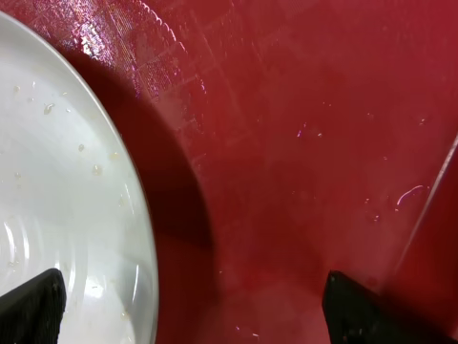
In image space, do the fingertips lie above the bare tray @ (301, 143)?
no
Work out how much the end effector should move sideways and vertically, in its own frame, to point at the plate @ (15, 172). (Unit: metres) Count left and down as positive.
0.067, -0.023
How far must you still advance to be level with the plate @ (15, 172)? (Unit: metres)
0.033
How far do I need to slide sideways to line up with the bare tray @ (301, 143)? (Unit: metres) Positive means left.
-0.034
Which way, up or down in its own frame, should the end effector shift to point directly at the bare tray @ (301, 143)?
up
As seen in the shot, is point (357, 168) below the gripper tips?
no
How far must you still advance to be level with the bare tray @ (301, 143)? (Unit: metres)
0.021
